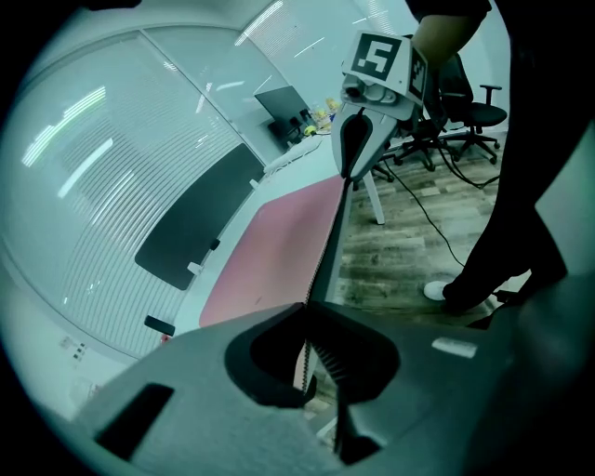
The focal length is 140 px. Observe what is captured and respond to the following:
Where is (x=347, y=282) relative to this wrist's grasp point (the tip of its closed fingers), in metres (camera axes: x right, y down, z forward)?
(0.312, 0.285, 0.829)

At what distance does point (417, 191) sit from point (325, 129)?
930 millimetres

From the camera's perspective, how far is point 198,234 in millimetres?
516

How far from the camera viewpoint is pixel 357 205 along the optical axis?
1.32 metres

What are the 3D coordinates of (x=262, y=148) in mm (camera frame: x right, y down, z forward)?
(-274, -604, 877)

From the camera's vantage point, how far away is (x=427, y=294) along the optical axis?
0.57m

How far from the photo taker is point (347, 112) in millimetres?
157

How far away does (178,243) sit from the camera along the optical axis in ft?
1.48

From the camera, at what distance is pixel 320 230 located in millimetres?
248

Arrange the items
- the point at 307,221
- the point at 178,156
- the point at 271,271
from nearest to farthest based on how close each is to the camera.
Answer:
the point at 271,271 → the point at 307,221 → the point at 178,156

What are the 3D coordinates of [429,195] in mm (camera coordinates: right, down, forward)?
(1058, -320, 902)

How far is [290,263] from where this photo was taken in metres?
0.24

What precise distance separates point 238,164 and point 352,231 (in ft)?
3.26

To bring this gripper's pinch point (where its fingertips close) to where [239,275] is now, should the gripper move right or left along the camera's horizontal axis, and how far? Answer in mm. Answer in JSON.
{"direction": "left", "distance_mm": 155}

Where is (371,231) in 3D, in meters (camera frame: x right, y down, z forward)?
(0.562, -0.019, 1.069)

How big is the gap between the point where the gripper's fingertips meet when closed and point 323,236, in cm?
13.7

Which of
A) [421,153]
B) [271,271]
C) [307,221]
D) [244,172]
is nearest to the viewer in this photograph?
[271,271]

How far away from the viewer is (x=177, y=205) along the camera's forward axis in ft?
1.48

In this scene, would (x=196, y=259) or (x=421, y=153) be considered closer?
(x=196, y=259)

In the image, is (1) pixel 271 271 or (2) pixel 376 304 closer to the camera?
(1) pixel 271 271

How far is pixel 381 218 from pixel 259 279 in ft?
3.46

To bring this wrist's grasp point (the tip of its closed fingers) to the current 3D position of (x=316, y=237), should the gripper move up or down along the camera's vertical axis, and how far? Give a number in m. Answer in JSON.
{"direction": "up", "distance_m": 0.048}

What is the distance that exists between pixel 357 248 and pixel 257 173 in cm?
89.1

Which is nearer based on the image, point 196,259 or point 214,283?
point 214,283

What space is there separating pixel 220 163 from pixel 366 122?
0.70m

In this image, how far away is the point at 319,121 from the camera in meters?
0.86

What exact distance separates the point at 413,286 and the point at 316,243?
825mm
